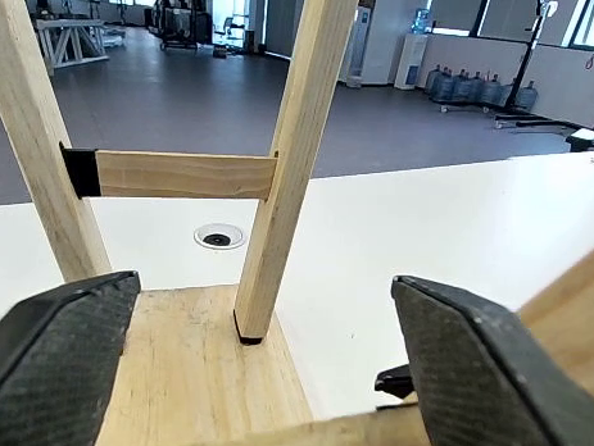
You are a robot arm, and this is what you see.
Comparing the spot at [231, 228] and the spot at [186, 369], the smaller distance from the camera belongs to the spot at [186, 369].
